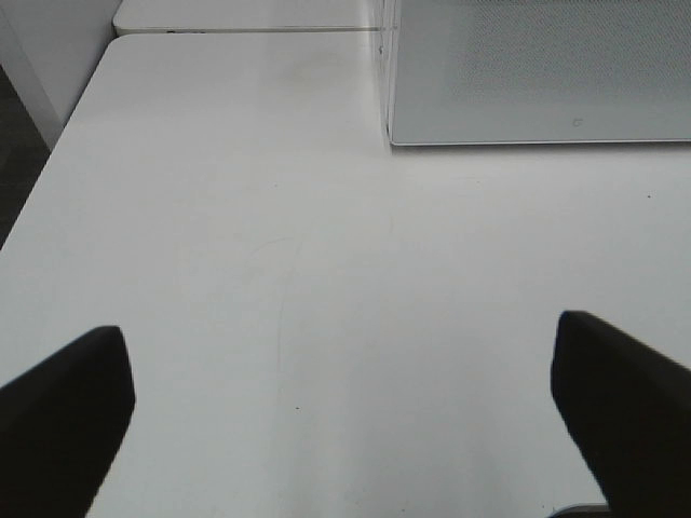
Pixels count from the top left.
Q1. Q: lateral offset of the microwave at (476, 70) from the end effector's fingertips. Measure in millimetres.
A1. 122 mm right

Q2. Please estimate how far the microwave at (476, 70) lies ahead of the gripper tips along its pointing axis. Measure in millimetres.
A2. 385 mm

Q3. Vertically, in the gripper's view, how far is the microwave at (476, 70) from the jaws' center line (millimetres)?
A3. 41 mm up

